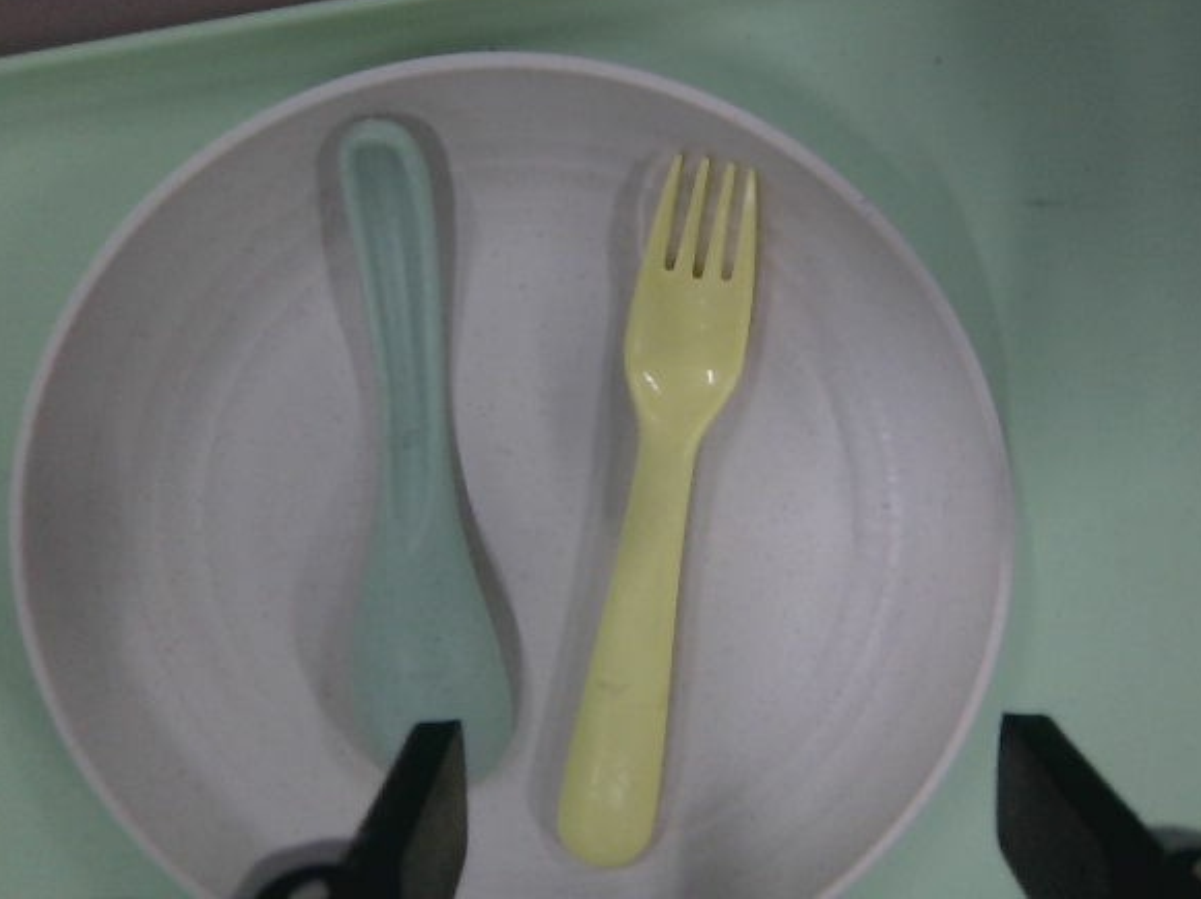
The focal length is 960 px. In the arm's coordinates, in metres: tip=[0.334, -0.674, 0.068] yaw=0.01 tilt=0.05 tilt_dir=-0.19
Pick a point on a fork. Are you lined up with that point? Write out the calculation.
Fork: pixel (685, 339)
Where the gripper would land: (696, 629)
Offset right in the image ~ -0.002 m
Offset up in the image ~ 0.066 m
Image right, in the arm's axes = (cos(yaw), sin(yaw)) = (cos(0.01), sin(0.01)) = (1.000, 0.010)
Image up, in the arm's axes = (-sin(yaw), cos(yaw)) = (-0.010, 1.000)
Move = offset right * image right + offset up * image up = -0.002 * (1.000, 0.010) + 0.066 * (-0.010, 1.000) = (-0.003, 0.066) m
Target = tip + move = (0.334, -0.674) + (-0.003, 0.066) = (0.331, -0.608) m
Length of the move = sqrt((-0.003)**2 + 0.066**2) = 0.066 m
Lined up (within 0.02 m)? 0.066 >= 0.02, so no
